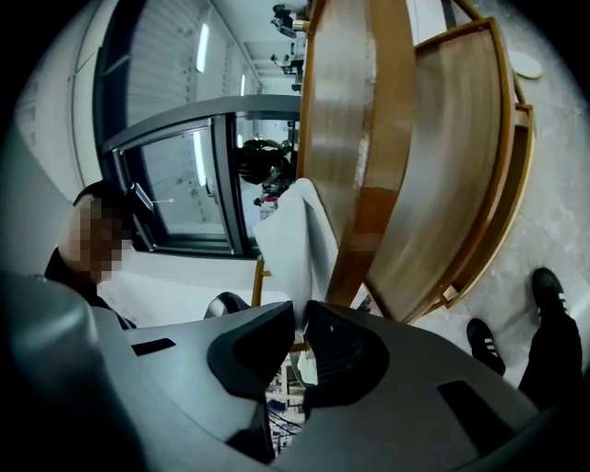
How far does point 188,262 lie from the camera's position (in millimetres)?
889

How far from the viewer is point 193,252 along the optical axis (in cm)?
94.6

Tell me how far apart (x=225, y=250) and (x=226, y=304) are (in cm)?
96.9

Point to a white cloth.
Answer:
[293,244]

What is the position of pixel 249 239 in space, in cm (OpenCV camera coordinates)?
(-41.5, 3.5, 111.9)

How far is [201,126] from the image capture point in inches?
19.70

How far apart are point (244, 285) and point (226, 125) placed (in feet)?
2.944

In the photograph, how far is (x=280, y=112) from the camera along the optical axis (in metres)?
0.493

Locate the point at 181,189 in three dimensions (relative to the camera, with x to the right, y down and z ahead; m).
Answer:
(-0.852, -0.328, 0.805)

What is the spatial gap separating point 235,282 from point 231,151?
0.777m

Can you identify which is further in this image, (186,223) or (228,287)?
(186,223)

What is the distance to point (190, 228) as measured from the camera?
1.007 m

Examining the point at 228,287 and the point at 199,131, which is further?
the point at 228,287

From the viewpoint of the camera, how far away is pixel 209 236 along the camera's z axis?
1058 millimetres

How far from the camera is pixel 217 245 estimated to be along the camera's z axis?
1.002 m

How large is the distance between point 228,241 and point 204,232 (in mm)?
344

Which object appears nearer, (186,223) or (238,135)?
(238,135)

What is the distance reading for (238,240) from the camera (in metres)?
0.921
